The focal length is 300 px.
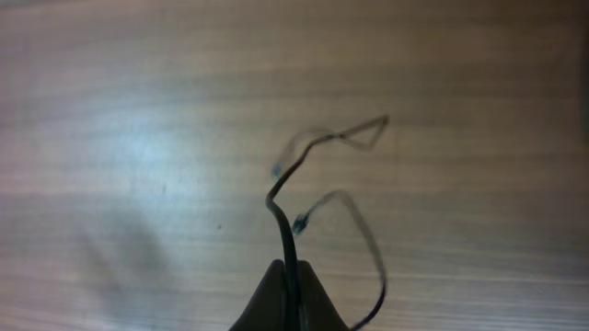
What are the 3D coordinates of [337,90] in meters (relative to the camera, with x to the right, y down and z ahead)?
(0.074, -0.119, 0.479)

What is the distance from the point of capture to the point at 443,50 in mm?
461

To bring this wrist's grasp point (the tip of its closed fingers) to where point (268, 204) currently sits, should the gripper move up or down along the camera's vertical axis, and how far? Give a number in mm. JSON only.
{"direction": "down", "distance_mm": 28}

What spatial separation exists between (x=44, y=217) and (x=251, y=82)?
17.53 inches

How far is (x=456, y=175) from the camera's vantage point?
1.431ft

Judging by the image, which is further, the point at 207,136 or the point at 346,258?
the point at 207,136

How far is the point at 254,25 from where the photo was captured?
0.515 meters

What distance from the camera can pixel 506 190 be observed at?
0.423m

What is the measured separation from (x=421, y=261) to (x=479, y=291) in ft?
0.281

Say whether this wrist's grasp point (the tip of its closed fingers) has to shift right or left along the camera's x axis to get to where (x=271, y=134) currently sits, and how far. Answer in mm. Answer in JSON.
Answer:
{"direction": "left", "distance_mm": 33}

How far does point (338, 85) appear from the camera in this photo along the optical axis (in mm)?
479

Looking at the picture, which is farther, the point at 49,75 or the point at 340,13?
the point at 49,75

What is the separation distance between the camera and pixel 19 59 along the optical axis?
58.4 centimetres

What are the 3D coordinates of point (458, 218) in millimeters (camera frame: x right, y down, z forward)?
(242, 77, 428)

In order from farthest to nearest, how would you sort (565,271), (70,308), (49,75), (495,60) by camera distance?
(49,75) > (70,308) > (495,60) > (565,271)

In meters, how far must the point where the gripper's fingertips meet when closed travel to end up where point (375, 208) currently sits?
0.376

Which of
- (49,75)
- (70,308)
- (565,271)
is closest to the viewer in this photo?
(565,271)

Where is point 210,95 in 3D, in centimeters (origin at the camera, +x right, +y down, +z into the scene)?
(-13.9, -12.0, 51.2)

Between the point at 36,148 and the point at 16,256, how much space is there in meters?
0.197

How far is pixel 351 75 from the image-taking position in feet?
1.569

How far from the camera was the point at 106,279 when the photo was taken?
19.67 inches

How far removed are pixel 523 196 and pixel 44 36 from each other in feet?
2.897

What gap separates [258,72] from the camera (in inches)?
19.82

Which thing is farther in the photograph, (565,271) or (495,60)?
(495,60)

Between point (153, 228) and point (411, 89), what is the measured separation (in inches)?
18.71

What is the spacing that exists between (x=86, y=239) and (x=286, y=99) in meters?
0.421

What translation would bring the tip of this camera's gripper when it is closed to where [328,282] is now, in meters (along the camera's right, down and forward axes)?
(0.055, 0.141, 0.350)
